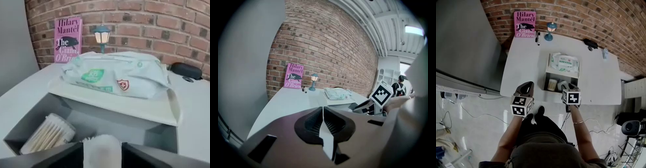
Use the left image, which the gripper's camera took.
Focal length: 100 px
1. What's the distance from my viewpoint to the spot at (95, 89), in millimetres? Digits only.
162
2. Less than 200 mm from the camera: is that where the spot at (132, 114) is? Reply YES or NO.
YES
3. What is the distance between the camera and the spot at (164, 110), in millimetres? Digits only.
126
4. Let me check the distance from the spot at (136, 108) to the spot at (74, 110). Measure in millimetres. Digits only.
141
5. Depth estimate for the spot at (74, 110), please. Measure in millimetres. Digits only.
210
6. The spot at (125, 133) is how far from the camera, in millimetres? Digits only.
165
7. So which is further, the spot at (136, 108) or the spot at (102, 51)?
spot at (102, 51)
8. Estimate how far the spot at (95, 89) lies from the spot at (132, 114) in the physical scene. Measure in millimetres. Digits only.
71
